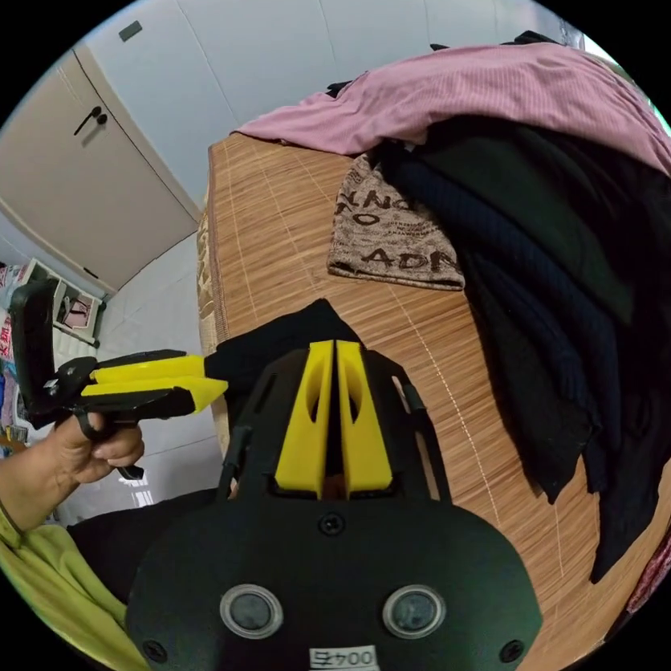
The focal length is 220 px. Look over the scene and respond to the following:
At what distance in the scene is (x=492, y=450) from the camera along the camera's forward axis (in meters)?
0.22

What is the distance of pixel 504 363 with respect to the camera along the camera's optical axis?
233 mm

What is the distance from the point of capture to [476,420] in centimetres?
23.8

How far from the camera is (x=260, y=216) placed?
428 millimetres

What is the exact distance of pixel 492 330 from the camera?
25.5 cm

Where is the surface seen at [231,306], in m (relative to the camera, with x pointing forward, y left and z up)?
(0.352, 0.174, 0.051)

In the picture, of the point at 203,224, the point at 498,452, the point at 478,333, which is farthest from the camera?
the point at 203,224

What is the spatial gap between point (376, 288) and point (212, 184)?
2.069 ft

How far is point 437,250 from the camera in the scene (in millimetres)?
322

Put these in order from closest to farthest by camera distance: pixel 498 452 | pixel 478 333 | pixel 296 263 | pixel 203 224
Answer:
pixel 498 452 < pixel 478 333 < pixel 296 263 < pixel 203 224

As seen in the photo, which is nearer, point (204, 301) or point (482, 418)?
point (482, 418)

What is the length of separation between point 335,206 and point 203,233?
0.34 metres

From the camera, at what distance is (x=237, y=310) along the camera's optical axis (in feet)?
1.14

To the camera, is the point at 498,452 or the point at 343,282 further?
the point at 343,282

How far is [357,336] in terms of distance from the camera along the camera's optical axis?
0.30m

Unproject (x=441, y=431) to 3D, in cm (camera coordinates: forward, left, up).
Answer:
(24.0, -13.1, -11.6)

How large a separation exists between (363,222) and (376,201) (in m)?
0.07

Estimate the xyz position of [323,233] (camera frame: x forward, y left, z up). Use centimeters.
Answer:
(38.1, 2.2, 18.4)

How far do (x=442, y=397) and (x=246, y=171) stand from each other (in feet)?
2.43

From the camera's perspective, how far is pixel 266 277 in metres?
0.36

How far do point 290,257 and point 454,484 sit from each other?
41.8 centimetres

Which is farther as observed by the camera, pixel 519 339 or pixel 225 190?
pixel 225 190

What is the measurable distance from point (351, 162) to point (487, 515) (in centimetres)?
73.8
